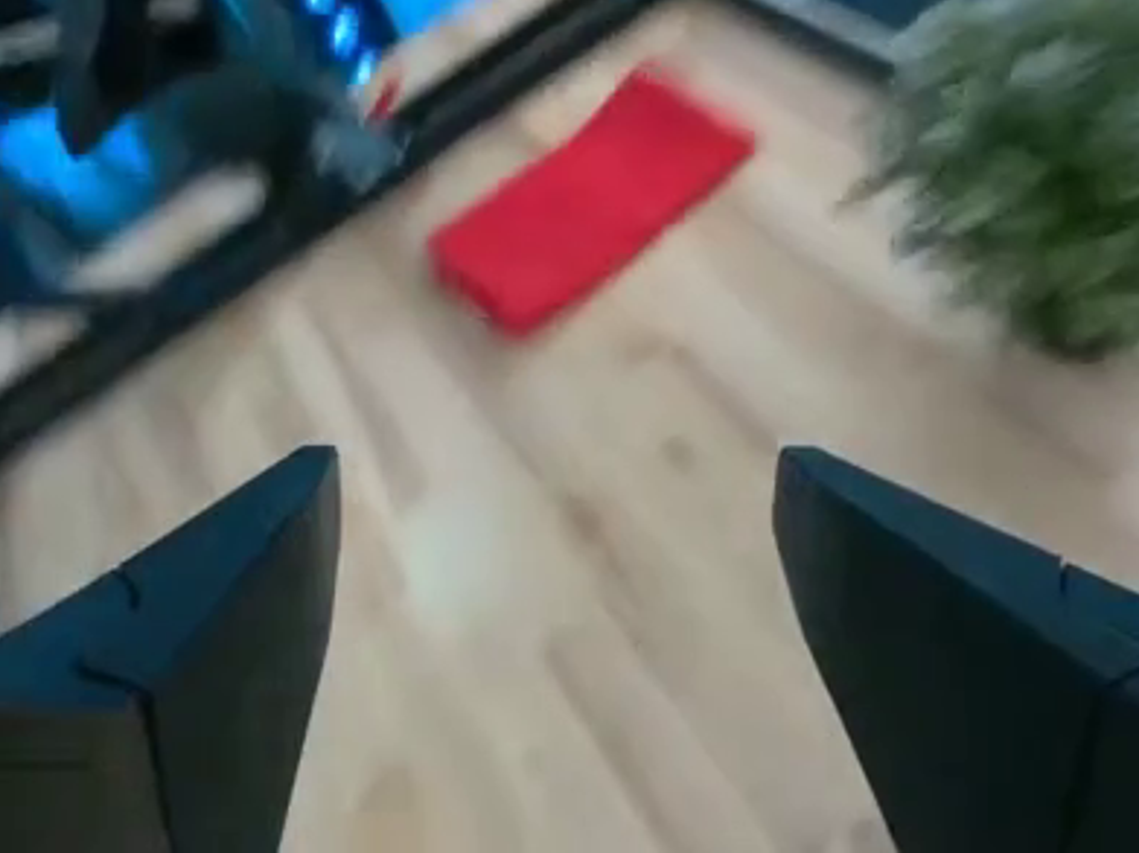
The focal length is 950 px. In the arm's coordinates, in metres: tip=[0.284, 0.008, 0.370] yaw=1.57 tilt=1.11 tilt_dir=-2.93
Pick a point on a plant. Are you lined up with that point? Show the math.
Plant: pixel (1134, 164)
Spot straight below the gripper: below the picture
Gap right in the picture ≈ 0.159 m
Gap up in the picture ≈ 0.220 m
Picture right, in the arm's axes = (cos(yaw), sin(yaw)) = (cos(1.57), sin(1.57)) = (0.001, 1.000)
Picture up, in the arm's axes = (-sin(yaw), cos(yaw)) = (-1.000, 0.001)
Move = gap right × picture right + gap up × picture up = 0.159 × (0.001, 1.000) + 0.220 × (-1.000, 0.001) = (-0.220, 0.159) m
New position = tip + move = (0.284, 0.008) + (-0.220, 0.159) = (0.064, 0.167) m
Distance to move = √((-0.220)² + 0.159²) = 0.271 m
Lined up (within 0.02 m)? 0.271 ≥ 0.02, so no
